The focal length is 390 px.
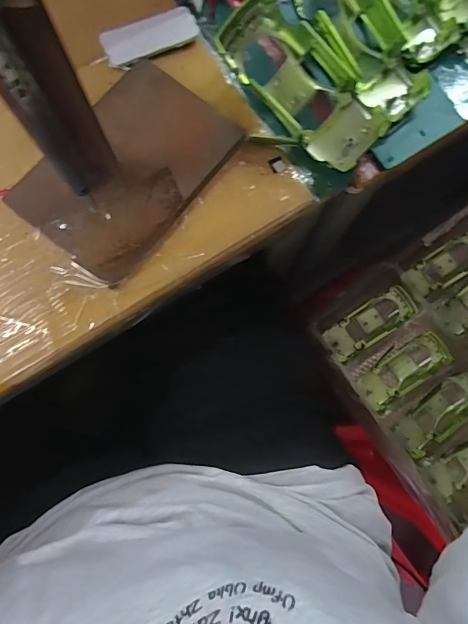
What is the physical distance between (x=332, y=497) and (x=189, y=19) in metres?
0.440

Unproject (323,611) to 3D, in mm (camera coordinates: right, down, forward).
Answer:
(51, 170, 220)

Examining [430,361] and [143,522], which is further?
[430,361]

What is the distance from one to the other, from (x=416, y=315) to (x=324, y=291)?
0.141 meters

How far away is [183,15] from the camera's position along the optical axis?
12.50 inches

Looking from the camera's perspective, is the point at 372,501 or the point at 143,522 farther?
the point at 372,501

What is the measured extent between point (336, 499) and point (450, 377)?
0.911 feet

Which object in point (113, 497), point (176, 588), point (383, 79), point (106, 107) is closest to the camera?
point (176, 588)

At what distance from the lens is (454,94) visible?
319 millimetres

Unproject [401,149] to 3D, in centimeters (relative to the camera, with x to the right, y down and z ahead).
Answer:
(13.0, -12.6, 30.8)

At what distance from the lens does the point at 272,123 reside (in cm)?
30.8

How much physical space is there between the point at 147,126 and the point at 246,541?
12.24 inches

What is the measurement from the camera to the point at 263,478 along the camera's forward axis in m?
0.376

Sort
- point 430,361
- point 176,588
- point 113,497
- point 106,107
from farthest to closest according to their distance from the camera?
point 430,361 → point 113,497 → point 106,107 → point 176,588

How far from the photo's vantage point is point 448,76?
322 millimetres

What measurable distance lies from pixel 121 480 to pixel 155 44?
38.4 cm

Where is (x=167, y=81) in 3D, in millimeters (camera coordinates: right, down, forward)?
(-50, -174, 299)

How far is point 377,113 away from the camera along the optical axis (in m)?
0.284

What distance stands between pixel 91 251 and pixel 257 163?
0.138 meters

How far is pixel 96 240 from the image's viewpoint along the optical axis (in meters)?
0.270

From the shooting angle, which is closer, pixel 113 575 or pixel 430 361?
pixel 113 575

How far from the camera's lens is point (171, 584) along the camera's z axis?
0.255m

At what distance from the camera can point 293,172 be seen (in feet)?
0.979
